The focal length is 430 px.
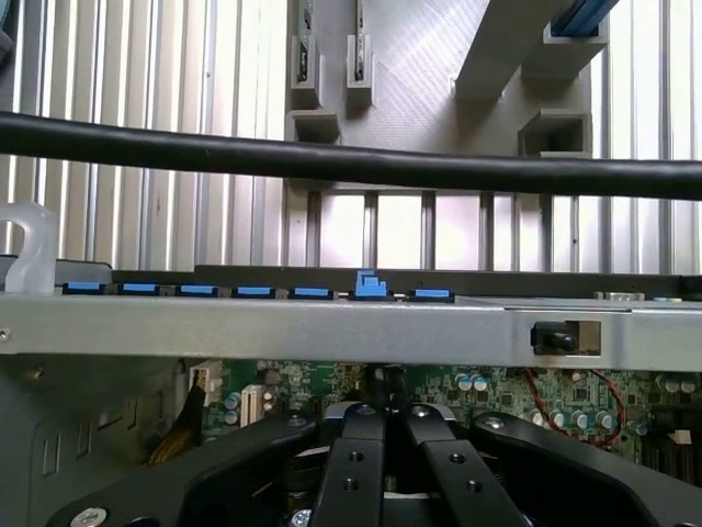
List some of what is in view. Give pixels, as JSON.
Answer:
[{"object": "black cable", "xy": [352, 165]}]

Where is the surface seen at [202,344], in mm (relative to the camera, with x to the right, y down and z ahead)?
(-43, 22, 125)

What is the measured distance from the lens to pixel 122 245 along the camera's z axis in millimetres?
298

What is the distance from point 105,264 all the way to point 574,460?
296 millimetres

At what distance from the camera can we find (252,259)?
29.6 centimetres

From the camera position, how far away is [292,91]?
275mm

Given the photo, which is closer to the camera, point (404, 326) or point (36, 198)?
point (404, 326)

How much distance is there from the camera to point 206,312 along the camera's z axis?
0.12m

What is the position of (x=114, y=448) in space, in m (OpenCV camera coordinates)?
(-0.109, 0.084, 0.199)

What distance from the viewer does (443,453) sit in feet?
0.30

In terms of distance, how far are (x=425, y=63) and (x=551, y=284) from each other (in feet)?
0.56

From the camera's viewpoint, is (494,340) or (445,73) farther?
(445,73)

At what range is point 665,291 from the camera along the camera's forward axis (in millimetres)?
267

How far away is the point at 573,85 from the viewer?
28.9 cm

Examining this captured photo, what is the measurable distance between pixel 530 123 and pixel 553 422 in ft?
0.61

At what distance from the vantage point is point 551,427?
0.26 metres

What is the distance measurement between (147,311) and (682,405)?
11.97 inches

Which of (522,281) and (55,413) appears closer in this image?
(55,413)
